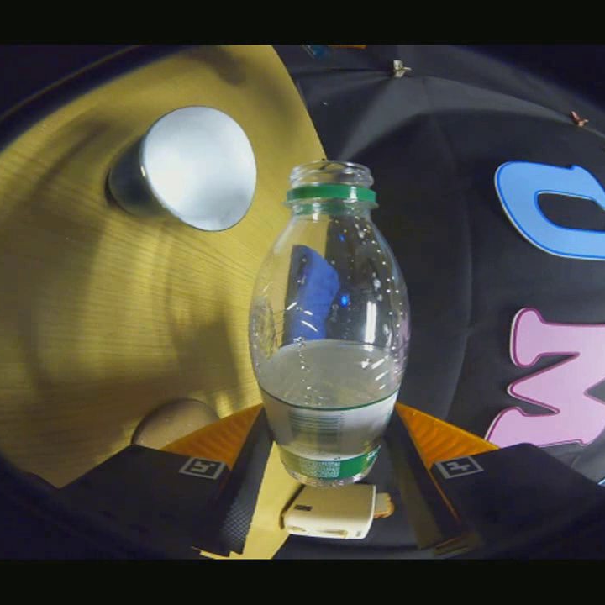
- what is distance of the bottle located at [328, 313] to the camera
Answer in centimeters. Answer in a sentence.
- From the lens, the bottle located at [328, 313] is about 9.1 cm away.
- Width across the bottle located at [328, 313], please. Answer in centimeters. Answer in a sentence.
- The width of the bottle located at [328, 313] is 6.0 cm.
